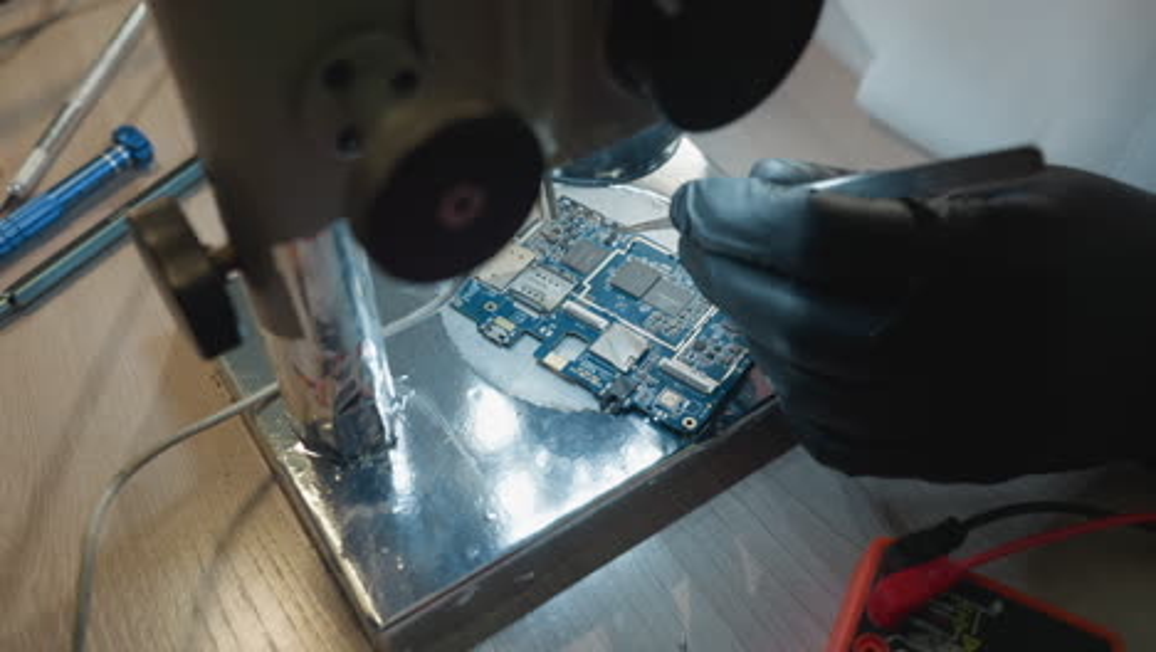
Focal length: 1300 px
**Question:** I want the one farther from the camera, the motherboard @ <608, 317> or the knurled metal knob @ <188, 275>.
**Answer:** motherboard

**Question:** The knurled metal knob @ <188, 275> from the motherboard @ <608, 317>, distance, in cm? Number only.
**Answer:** 19.7

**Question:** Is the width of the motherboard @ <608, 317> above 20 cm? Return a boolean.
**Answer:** false

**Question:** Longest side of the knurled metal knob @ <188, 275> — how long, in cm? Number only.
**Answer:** 4.4

